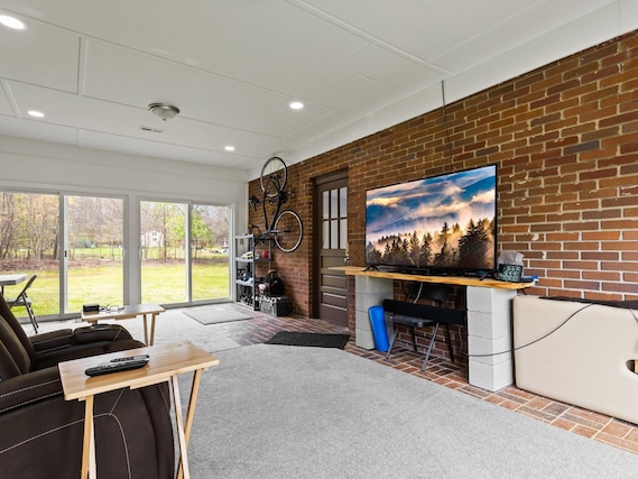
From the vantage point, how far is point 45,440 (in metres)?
1.30

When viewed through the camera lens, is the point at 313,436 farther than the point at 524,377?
No

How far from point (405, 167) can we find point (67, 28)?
3.23m

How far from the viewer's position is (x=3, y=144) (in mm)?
5109

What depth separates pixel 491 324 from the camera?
8.94ft

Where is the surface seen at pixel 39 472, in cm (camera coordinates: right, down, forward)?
(-102, 85, 129)

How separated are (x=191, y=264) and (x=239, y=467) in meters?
5.40

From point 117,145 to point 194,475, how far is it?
5312 mm

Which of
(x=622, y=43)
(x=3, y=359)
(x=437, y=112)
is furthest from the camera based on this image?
(x=437, y=112)

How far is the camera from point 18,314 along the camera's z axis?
535 centimetres

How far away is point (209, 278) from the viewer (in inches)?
276

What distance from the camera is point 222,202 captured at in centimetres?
717

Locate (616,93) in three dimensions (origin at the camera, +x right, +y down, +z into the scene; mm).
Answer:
(2023, -993, 2420)

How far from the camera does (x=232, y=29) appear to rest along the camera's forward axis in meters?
2.64

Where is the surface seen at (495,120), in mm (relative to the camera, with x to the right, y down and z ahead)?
(1551, -1048, 3130)

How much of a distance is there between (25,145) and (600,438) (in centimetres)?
725

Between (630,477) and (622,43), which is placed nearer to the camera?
(630,477)

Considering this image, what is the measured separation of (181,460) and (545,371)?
248cm

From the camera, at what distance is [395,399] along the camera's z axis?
8.54 feet

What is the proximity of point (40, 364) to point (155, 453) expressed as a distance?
1.20 meters

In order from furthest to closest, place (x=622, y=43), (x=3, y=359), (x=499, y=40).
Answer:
(x=499, y=40), (x=622, y=43), (x=3, y=359)

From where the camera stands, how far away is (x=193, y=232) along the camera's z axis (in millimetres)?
6847
